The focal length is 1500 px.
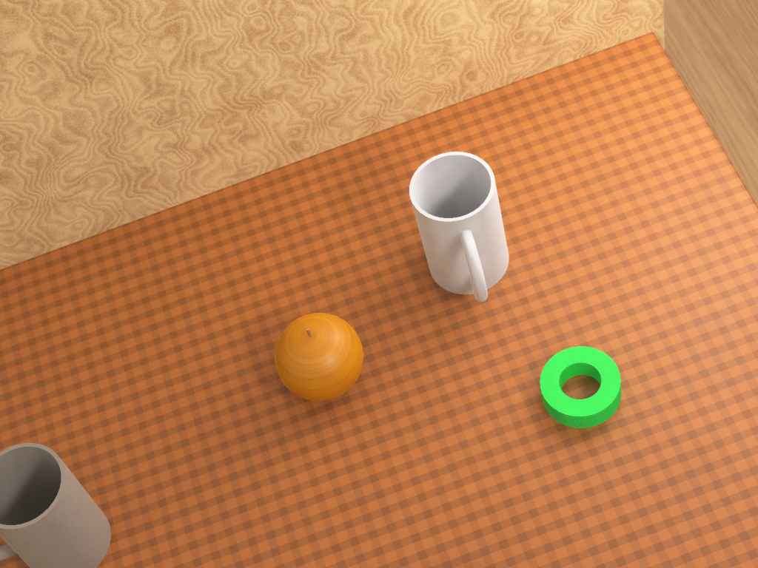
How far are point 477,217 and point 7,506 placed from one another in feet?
1.365

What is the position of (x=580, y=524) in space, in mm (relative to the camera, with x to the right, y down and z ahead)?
(147, 176, 1097)

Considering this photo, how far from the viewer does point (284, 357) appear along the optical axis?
115.5cm

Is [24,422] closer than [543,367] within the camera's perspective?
No

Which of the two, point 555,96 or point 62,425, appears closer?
point 62,425

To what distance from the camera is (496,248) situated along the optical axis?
119.0 centimetres

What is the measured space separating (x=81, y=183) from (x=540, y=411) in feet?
1.420

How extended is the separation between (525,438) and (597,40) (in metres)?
0.389

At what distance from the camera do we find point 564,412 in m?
1.128

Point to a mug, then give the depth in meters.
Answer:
[466,235], 1.144 meters

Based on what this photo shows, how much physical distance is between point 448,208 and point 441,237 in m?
0.073

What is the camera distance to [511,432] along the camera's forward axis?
1148mm

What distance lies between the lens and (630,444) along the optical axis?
112.5 centimetres

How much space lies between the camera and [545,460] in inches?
44.49

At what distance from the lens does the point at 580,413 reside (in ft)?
3.690

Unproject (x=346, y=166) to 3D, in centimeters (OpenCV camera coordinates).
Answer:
(-2.8, -10.3, 131.7)

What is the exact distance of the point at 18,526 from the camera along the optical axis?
3.483 ft

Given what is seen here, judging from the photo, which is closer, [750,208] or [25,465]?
[25,465]
